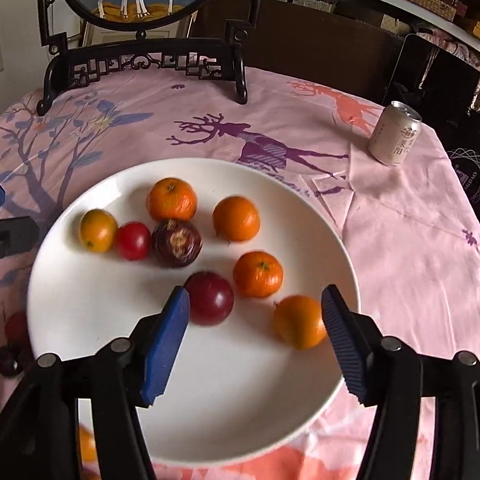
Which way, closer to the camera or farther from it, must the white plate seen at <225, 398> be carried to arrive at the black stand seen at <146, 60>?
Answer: farther
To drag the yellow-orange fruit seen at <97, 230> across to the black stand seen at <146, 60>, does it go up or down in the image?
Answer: up
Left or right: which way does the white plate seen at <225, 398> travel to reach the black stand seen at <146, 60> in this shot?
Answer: left
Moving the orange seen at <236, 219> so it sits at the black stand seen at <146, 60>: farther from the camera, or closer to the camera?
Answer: farther
